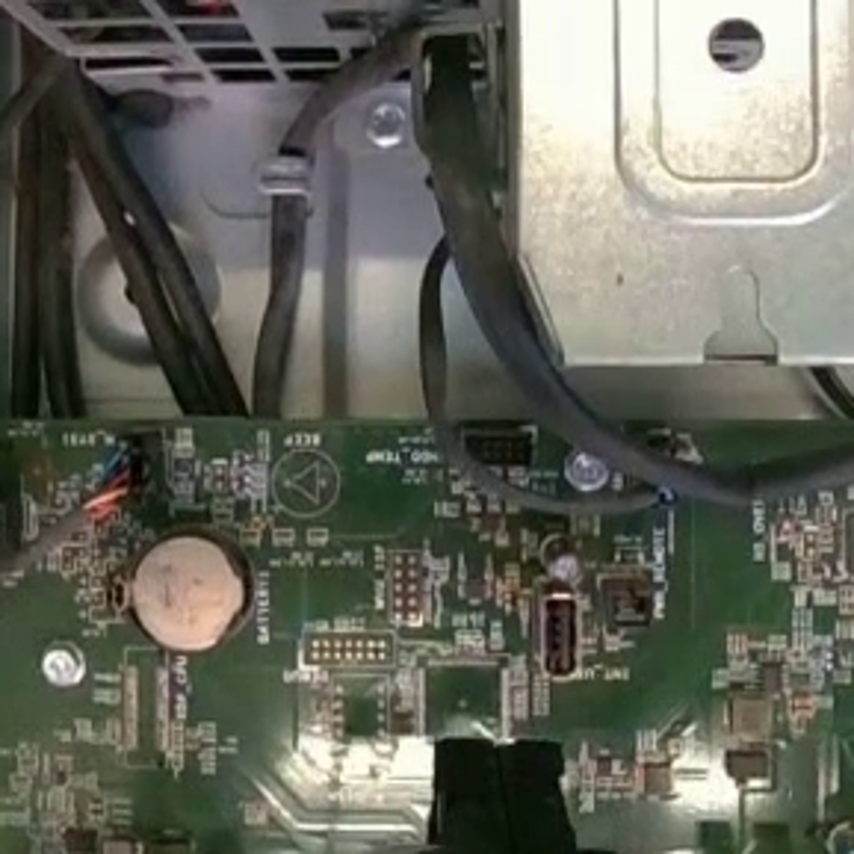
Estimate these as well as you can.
I'd like to know the width of the coin battery. Tell me briefly.
About 22 mm, judging by the image.
What depth would a depth sensor at the camera report for the coin battery? Tell me briefly.
Approximately 205 mm.
